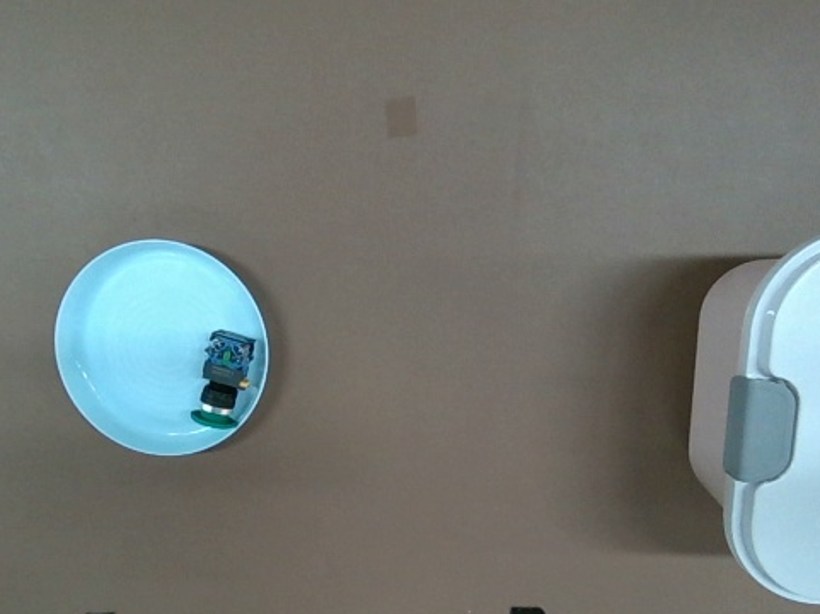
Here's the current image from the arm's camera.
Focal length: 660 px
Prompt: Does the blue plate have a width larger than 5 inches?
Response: yes

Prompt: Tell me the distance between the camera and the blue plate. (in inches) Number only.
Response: 22.6

